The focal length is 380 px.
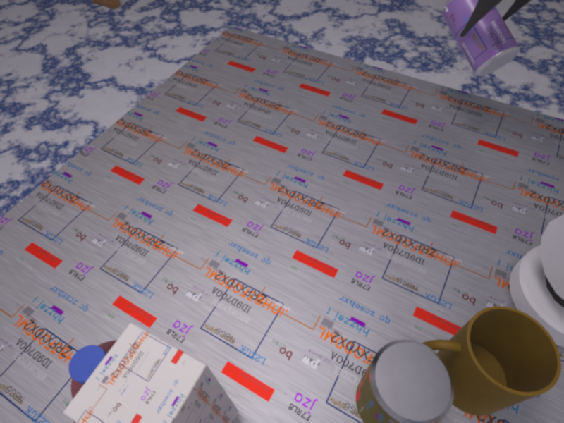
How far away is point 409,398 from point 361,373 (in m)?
0.122

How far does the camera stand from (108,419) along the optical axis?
0.252 m

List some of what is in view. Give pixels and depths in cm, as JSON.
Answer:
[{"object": "can", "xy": [482, 38], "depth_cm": 56.7}, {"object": "mug", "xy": [502, 357], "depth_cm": 44.0}]

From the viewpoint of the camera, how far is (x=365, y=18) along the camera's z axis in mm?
2231

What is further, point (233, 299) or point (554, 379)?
point (233, 299)

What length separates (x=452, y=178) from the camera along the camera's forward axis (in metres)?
0.624

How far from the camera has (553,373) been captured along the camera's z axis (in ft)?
1.145

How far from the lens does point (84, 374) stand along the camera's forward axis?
0.319 metres

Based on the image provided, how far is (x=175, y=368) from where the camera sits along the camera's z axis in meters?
0.270

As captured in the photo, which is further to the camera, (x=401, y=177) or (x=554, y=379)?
(x=401, y=177)

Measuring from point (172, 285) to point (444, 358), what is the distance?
0.349 m

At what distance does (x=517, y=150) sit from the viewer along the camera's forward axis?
2.154ft

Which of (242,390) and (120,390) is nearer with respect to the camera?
(120,390)

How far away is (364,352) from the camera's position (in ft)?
1.524

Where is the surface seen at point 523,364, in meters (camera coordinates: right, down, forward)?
(0.256, 0.162, 0.406)

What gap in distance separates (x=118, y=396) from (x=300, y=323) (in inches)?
10.45

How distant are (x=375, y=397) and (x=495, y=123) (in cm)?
57.4

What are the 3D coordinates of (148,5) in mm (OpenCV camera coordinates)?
(-834, -1283, 2390)
